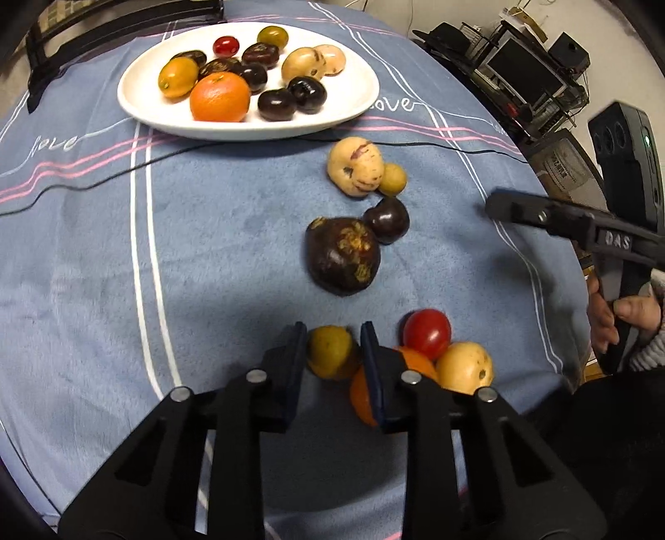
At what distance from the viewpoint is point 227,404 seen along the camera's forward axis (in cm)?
6.1

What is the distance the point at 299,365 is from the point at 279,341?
0.134 feet

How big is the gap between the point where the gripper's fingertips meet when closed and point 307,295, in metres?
0.026

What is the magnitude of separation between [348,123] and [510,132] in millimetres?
1028

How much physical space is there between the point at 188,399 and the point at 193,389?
2.16 inches

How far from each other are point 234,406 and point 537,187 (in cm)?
47.0

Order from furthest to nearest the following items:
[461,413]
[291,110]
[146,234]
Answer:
[291,110] → [146,234] → [461,413]

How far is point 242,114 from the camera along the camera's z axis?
0.152 m

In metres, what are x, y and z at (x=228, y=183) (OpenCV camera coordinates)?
(-0.070, -0.054, 0.156)

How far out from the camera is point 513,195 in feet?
0.415

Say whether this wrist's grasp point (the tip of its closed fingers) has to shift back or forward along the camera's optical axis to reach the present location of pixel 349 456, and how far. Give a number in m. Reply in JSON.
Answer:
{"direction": "back", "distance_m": 0.018}

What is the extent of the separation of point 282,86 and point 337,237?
180mm

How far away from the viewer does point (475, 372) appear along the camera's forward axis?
0.119 meters

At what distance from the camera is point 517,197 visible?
0.409ft

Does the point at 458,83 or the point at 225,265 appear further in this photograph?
the point at 458,83

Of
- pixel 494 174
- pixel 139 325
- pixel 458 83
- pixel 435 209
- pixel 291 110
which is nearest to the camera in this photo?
pixel 139 325

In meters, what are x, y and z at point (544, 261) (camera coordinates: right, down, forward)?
(0.267, -0.003, 0.238)

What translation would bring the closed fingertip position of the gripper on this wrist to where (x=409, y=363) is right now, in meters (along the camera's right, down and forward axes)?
(0.037, 0.012, -0.020)

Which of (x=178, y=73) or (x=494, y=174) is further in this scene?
(x=494, y=174)

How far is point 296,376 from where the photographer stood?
8.4 centimetres

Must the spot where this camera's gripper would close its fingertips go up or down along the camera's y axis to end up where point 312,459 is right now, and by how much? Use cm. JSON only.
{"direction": "down", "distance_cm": 7.1}

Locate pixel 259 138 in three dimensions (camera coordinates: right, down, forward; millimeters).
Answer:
(-49, -84, 153)

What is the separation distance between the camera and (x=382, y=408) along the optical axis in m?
0.067

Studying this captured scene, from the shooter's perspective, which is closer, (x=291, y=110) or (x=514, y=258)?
(x=291, y=110)

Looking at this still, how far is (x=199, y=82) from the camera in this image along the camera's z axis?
127 mm

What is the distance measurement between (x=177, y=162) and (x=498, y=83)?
1.650m

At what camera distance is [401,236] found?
0.168m
